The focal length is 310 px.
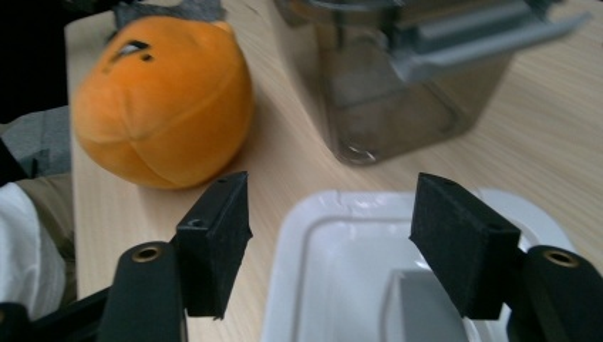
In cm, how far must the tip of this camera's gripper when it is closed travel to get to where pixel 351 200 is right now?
10.1

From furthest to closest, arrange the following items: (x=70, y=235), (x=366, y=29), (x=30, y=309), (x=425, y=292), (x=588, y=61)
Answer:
(x=70, y=235) → (x=588, y=61) → (x=30, y=309) → (x=425, y=292) → (x=366, y=29)

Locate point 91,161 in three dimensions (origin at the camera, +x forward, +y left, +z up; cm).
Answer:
(27.8, 19.0, 0.8)

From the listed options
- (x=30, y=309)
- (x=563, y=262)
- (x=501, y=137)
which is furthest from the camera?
(x=30, y=309)

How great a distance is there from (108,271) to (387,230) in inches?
7.36

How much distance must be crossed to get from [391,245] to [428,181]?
111 millimetres

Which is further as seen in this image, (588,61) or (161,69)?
(588,61)

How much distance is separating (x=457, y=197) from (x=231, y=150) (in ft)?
0.559

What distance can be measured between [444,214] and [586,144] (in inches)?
9.11

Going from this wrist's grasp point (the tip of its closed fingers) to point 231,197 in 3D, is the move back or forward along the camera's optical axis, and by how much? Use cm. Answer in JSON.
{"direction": "back", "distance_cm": 2.7}

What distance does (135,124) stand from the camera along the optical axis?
17.0cm

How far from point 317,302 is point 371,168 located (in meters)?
0.108

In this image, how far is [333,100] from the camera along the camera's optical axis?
190 mm

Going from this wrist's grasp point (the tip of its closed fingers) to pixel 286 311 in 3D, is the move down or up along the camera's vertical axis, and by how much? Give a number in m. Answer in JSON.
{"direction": "down", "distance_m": 0.067}

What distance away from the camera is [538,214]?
19.1 cm

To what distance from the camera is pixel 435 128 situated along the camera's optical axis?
9.05 inches

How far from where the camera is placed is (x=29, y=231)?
31.4 centimetres

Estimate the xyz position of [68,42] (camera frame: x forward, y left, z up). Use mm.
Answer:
(456, 346, 192)

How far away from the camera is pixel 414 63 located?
0.445ft

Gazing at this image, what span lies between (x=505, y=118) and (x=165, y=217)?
285 mm

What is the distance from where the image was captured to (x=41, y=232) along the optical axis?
306 mm

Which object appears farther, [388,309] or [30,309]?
[30,309]

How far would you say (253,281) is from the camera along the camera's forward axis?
0.622ft

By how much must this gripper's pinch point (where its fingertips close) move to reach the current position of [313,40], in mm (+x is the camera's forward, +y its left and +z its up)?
(48, 2, 74)

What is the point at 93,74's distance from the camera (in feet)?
0.611

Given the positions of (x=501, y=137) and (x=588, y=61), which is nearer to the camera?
(x=501, y=137)

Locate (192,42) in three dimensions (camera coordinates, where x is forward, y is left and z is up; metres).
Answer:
(0.202, 0.071, 0.085)
